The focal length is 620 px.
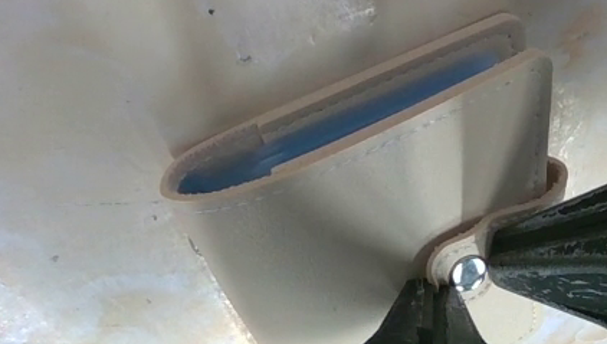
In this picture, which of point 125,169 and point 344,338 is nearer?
point 125,169

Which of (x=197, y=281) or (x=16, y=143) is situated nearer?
(x=16, y=143)

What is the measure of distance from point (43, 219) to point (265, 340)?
0.052m

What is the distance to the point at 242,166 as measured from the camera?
0.120m

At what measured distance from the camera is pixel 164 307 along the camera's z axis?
0.142 meters

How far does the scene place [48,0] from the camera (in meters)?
0.099

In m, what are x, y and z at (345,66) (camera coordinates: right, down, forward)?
(0.008, -0.020, 0.121)

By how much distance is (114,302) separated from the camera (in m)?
0.137

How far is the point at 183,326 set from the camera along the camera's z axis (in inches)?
5.82

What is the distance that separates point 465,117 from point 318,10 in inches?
1.29

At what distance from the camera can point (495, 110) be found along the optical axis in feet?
0.388

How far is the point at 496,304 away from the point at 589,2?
0.267 ft

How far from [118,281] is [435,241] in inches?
2.58

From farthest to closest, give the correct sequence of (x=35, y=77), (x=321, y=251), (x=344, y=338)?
1. (x=344, y=338)
2. (x=321, y=251)
3. (x=35, y=77)

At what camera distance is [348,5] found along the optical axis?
11.3cm

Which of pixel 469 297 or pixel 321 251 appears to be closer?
pixel 321 251

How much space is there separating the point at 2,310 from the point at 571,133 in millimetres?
134

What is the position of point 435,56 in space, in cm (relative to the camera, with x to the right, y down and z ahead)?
(2.6, -2.3, 12.3)

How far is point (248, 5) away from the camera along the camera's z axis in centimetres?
10.8

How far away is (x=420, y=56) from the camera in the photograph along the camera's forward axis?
122mm

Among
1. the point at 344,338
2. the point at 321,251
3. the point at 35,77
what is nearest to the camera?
the point at 35,77

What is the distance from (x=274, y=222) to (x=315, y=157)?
0.015 meters

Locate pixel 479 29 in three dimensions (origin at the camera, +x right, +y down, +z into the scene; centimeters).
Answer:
(3.5, -2.9, 12.3)
